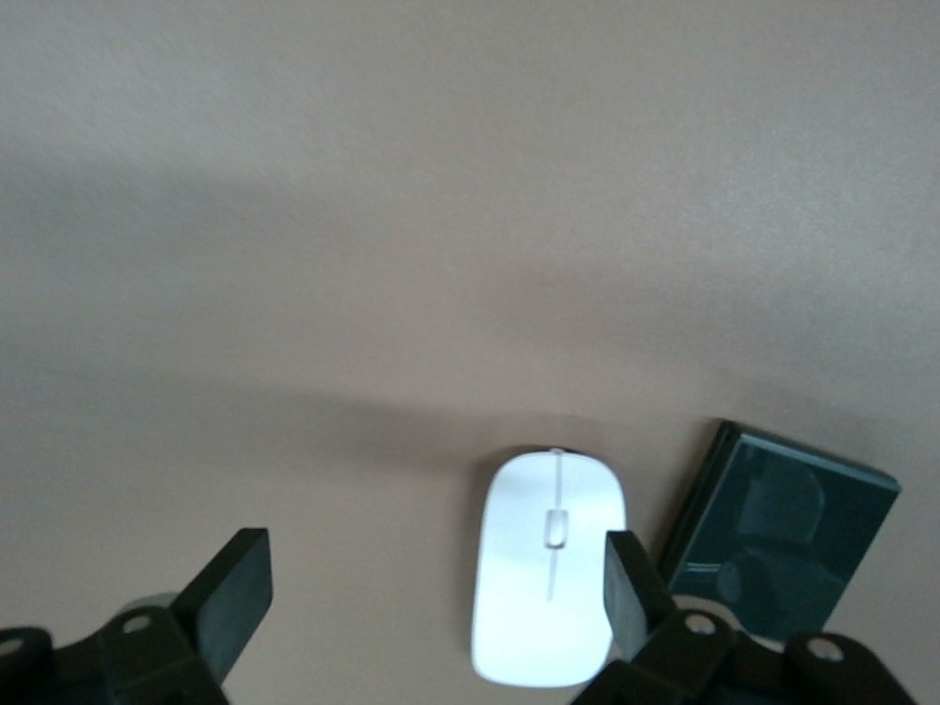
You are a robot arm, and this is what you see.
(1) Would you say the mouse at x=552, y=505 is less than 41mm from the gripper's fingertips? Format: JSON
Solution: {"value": false}
